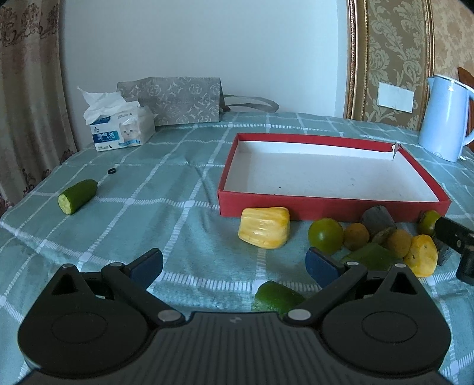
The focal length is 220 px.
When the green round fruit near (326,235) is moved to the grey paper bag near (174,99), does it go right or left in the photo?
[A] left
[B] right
A
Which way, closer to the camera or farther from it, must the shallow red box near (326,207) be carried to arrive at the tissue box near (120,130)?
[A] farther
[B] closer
A
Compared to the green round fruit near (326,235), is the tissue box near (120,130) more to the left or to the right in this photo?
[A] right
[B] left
B
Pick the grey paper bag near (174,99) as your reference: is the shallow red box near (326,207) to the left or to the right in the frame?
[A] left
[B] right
B
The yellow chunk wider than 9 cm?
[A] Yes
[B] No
B
